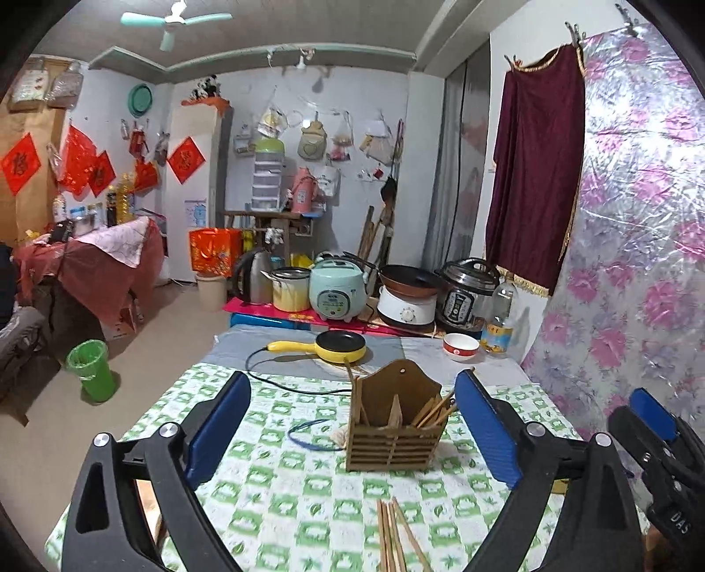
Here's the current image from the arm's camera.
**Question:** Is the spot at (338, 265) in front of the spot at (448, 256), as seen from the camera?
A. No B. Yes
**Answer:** B.

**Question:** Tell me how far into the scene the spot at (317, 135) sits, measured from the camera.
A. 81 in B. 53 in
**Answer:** A.

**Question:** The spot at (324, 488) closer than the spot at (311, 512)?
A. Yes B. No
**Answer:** B.

